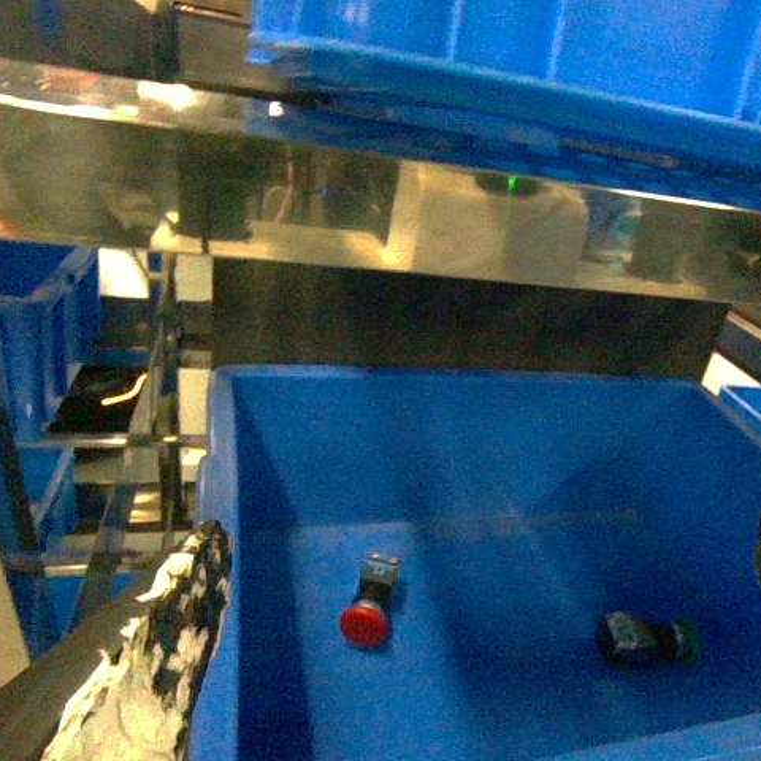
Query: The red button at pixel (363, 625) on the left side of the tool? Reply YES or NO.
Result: YES
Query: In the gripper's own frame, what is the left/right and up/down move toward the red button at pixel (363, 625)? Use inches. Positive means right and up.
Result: -2.7, -13.1
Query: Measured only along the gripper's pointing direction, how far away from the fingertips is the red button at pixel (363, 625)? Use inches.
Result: 10.2
